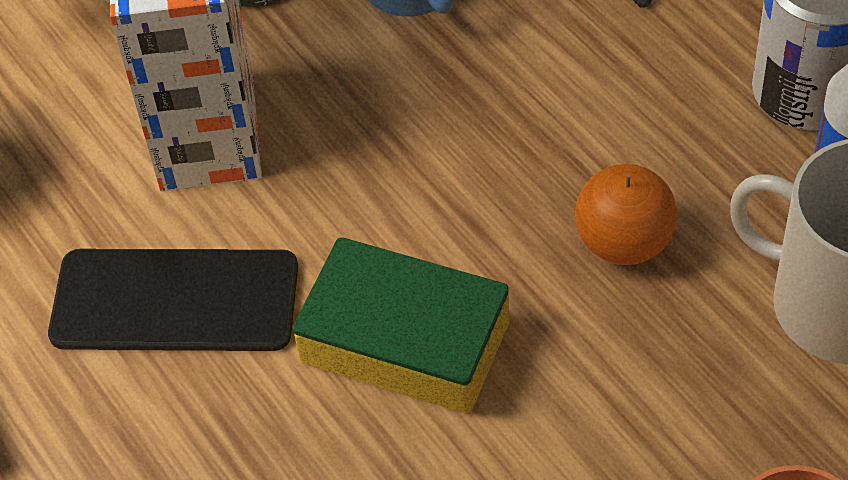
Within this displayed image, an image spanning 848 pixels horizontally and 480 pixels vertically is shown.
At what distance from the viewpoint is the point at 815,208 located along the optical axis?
1.078m

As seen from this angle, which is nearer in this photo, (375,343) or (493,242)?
(375,343)

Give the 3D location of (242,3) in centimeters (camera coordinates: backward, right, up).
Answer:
(-126.3, -12.9, 16.8)

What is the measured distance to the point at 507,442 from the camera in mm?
1054

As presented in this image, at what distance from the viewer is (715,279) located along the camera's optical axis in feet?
3.653

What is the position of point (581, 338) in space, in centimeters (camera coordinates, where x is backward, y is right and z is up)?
(-109.3, 9.7, -6.0)

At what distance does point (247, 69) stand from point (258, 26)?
9.1 cm

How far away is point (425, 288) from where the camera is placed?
1.074 m

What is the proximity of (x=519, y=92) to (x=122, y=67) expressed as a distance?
0.279 metres

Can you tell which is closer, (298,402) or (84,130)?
(298,402)

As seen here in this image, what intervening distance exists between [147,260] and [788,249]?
401mm

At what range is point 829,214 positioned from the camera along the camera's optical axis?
109.0cm

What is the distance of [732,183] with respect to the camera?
1157mm

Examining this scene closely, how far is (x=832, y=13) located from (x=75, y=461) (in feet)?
1.749

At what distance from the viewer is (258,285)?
1120mm

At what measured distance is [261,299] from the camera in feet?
3.653

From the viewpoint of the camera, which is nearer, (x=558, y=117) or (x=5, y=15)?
(x=558, y=117)
